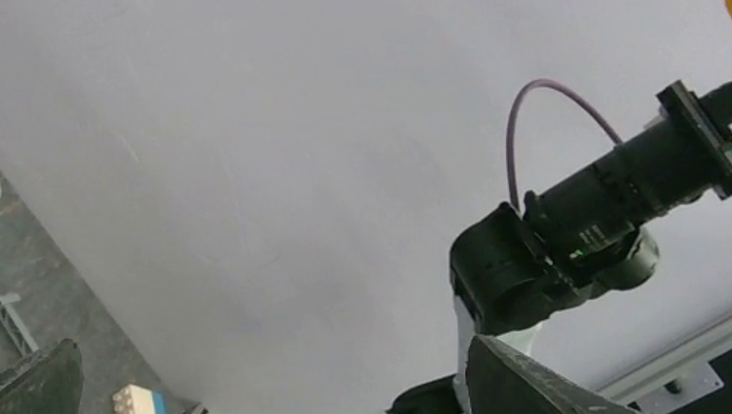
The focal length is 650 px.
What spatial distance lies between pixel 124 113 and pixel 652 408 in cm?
88.8

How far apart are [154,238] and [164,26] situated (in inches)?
11.65

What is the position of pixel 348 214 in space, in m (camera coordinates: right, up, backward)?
(-0.026, -0.011, -0.886)

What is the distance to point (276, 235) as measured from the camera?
2.954ft

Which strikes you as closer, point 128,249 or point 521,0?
point 521,0

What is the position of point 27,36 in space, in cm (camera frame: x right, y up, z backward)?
(-48.5, 24.6, -90.0)

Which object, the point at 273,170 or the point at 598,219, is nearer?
the point at 598,219

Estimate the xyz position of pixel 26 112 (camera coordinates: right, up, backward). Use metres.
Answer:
(-0.499, 0.141, -0.914)

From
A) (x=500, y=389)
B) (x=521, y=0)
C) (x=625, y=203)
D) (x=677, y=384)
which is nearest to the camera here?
(x=500, y=389)

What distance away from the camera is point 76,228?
0.930 metres

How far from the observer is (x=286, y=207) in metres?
0.893

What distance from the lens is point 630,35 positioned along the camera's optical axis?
32.39 inches

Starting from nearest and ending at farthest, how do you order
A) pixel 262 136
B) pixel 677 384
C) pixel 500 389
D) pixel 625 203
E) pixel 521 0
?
pixel 500 389
pixel 625 203
pixel 521 0
pixel 262 136
pixel 677 384

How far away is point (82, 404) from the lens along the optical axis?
0.737m

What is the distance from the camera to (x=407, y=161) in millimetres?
869

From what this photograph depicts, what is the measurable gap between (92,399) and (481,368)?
0.747m

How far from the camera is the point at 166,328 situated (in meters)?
0.936

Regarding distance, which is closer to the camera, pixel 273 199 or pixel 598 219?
pixel 598 219

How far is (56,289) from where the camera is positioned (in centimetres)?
83.1

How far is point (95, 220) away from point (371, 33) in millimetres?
474

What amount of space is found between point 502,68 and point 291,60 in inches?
10.49

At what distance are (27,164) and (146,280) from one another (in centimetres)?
25.0

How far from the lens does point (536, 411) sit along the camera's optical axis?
108mm
